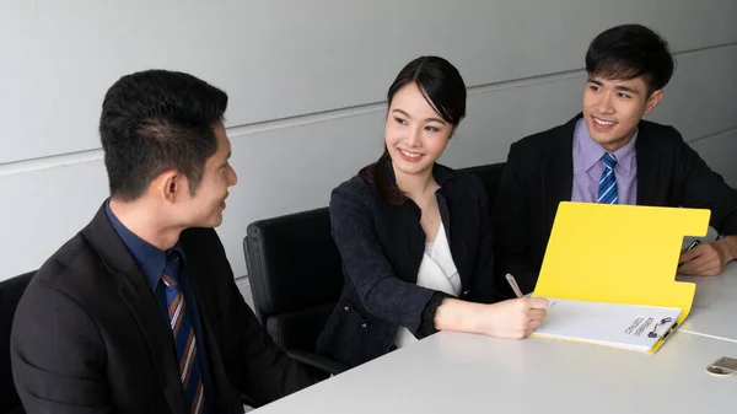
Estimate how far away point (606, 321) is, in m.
1.783
